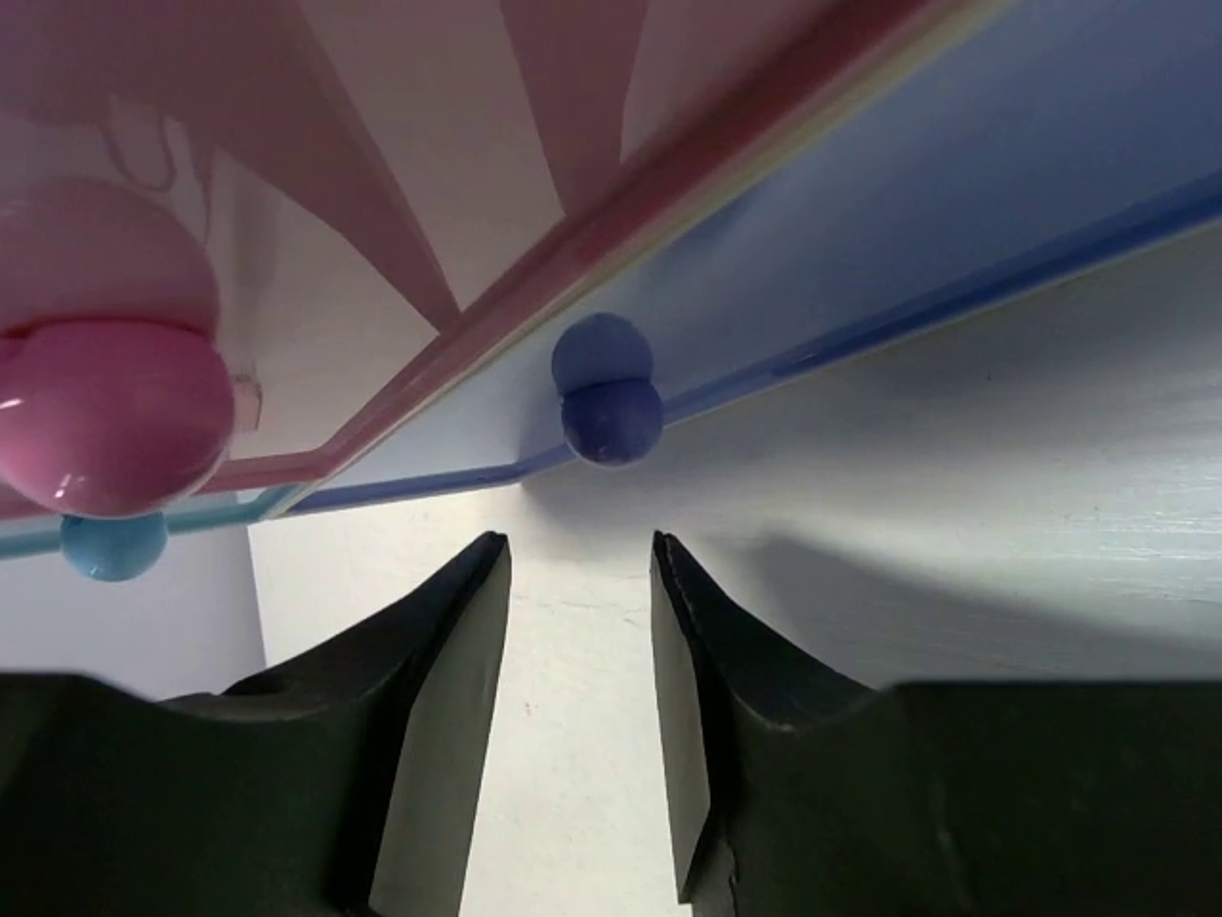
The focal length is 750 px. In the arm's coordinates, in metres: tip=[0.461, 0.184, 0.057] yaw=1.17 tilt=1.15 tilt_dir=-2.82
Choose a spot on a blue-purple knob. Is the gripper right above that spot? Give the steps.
Blue-purple knob: at (600, 358)
Going straight down, the gripper lands at: (735, 529)
Error right in the picture ≈ 0.022 m, after correcting for the viewing angle (in raw pixels, the point is left of the landing spot)
Error up in the picture ≈ 0.039 m
Picture right, in the arm's axes = (cos(yaw), sin(yaw)) = (cos(1.17), sin(1.17)) = (0.390, 0.921)
Picture up, in the arm's axes = (-sin(yaw), cos(yaw)) = (-0.921, 0.390)
Move = error right · picture right + error up · picture up = 0.022 · (0.390, 0.921) + 0.039 · (-0.921, 0.390) = (-0.027, 0.035) m
Target = tip + move = (0.461, 0.184) + (-0.027, 0.035) = (0.434, 0.219) m
Distance to move = √((-0.027)² + 0.035²) = 0.044 m
Lined up (within 0.02 m)? 0.044 ≥ 0.02, so no
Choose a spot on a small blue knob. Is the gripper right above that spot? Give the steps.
Small blue knob: at (107, 549)
Going straight down, the gripper lands at: (735, 529)
Error right in the picture ≈ -0.053 m
Error up in the picture ≈ 0.000 m
Picture right, in the arm's axes = (cos(yaw), sin(yaw)) = (cos(1.17), sin(1.17)) = (0.390, 0.921)
Picture up, in the arm's axes = (-sin(yaw), cos(yaw)) = (-0.921, 0.390)
Move = error right · picture right + error up · picture up = -0.053 · (0.390, 0.921) + 0.000 · (-0.921, 0.390) = (-0.021, -0.049) m
Target = tip + move = (0.461, 0.184) + (-0.021, -0.049) = (0.440, 0.135) m
Distance to move = √((-0.021)² + (-0.049)²) = 0.053 m
Lined up (within 0.02 m)? 0.053 ≥ 0.02, so no
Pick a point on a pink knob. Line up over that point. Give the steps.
Pink knob: at (117, 409)
Going straight down, the gripper lands at: (735, 529)
Error right in the picture ≈ 0.053 m, after correcting for the viewing angle (in raw pixels, the point is left of the landing spot)
Error up in the picture ≈ 0.033 m
Picture right, in the arm's axes = (cos(yaw), sin(yaw)) = (cos(1.17), sin(1.17)) = (0.390, 0.921)
Picture up, in the arm's axes = (-sin(yaw), cos(yaw)) = (-0.921, 0.390)
Move = error right · picture right + error up · picture up = 0.053 · (0.390, 0.921) + 0.033 · (-0.921, 0.390) = (-0.010, 0.062) m
Target = tip + move = (0.461, 0.184) + (-0.010, 0.062) = (0.451, 0.246) m
Distance to move = √((-0.010)² + 0.062²) = 0.063 m
Already lined up (within 0.02 m)? 0.063 ≥ 0.02, so no
